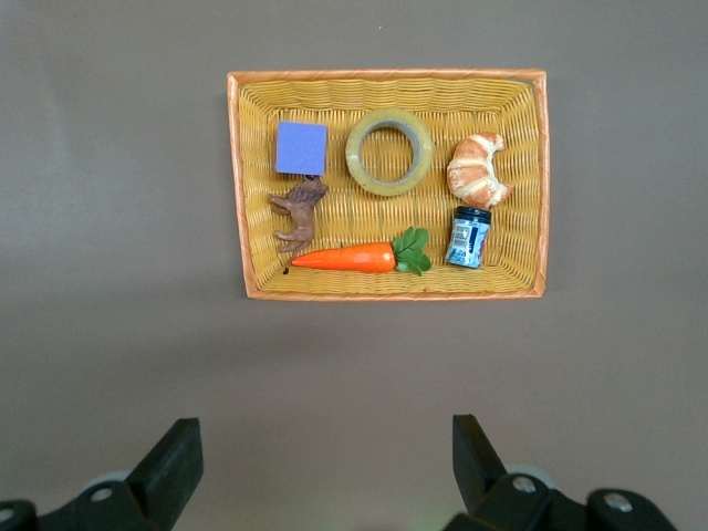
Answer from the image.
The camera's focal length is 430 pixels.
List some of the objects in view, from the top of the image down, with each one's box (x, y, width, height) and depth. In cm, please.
yellow wicker basket: [227, 70, 323, 231]; 56.9 cm
yellow tape roll: [346, 107, 87, 89]; 54.8 cm
blue block: [275, 122, 52, 54]; 52.7 cm
croissant: [447, 133, 66, 76]; 55.2 cm
blue jar: [445, 207, 46, 62]; 57.1 cm
orange carrot: [292, 242, 104, 30]; 58.7 cm

